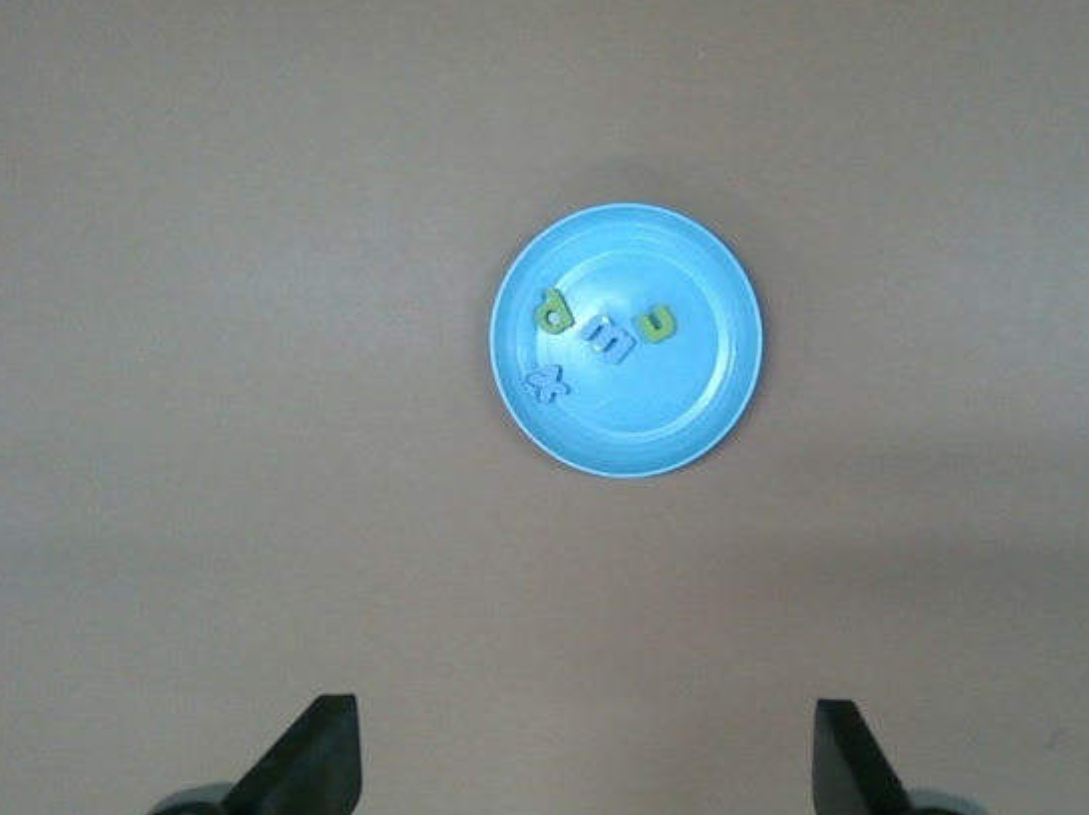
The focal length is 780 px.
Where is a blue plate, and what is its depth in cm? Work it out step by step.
Pixel: (661, 413)
Endpoints: (489, 340), (762, 340)
Size in the image = 762 - 489 = 273 px
Real size ≈ 20.2 cm
Distance from the camera = focal length × real size / size in the image = 780 × 20.2 / 273 = 57.7 cm
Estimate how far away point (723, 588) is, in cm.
61.2
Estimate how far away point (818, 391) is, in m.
0.591
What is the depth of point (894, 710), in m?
0.620
